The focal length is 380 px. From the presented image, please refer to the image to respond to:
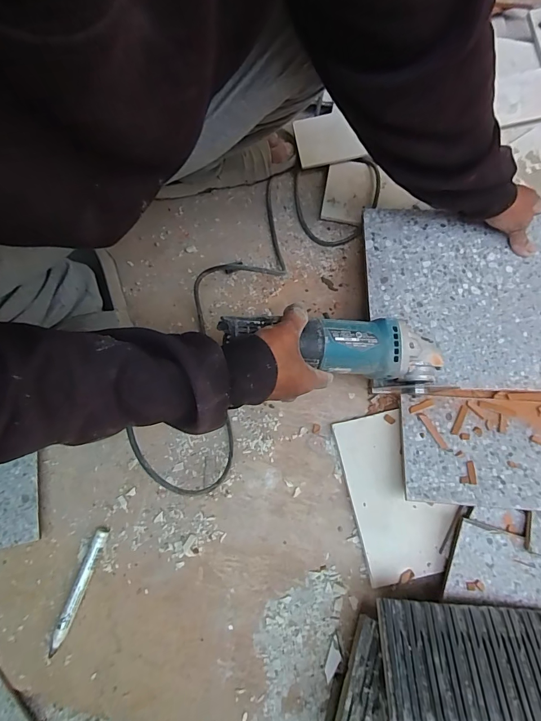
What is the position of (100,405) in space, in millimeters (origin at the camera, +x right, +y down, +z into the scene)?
(-118, 31, 266)

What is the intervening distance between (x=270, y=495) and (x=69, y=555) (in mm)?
254

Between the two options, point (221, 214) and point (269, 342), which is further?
point (221, 214)

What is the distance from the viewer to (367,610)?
1.464ft

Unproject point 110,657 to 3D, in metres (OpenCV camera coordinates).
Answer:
(-0.180, 0.335, 0.433)

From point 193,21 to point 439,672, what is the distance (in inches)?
20.85

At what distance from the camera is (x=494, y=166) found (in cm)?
40.5

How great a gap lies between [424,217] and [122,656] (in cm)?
66.2

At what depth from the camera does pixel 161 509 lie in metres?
0.481

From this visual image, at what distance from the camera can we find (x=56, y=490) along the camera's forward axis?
48.6 cm

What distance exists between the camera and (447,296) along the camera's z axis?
1.629ft

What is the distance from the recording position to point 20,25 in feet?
0.398

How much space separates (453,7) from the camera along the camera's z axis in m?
0.243

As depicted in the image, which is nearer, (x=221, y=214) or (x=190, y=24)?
(x=190, y=24)

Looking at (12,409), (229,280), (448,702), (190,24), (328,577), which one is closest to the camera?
(190,24)

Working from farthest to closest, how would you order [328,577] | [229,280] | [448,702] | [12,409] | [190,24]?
[229,280], [328,577], [448,702], [12,409], [190,24]

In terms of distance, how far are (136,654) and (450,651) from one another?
33.7 centimetres

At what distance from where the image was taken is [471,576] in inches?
16.90

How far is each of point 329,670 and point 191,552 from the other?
20.0 centimetres

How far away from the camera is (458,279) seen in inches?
19.81

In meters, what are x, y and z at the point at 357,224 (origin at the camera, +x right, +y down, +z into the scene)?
(0.133, -0.208, 0.587)

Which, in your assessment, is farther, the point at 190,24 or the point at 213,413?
the point at 213,413

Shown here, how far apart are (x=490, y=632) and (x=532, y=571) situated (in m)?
0.087
